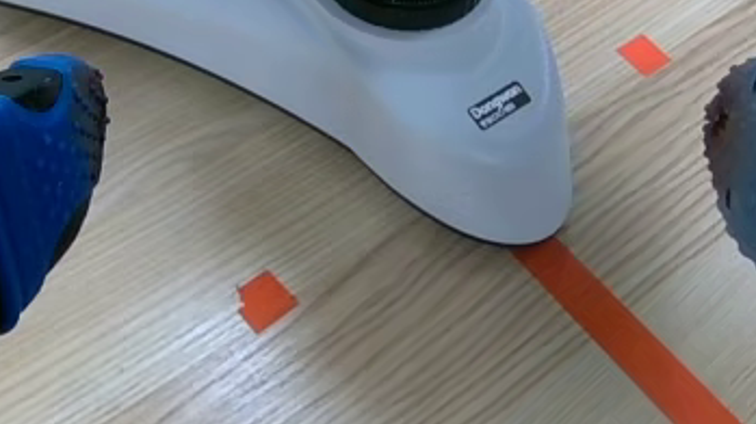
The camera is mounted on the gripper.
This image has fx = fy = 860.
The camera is 12 in above the table.
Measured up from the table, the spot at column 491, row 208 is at 1 in.
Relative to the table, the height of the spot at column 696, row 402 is 0 in.
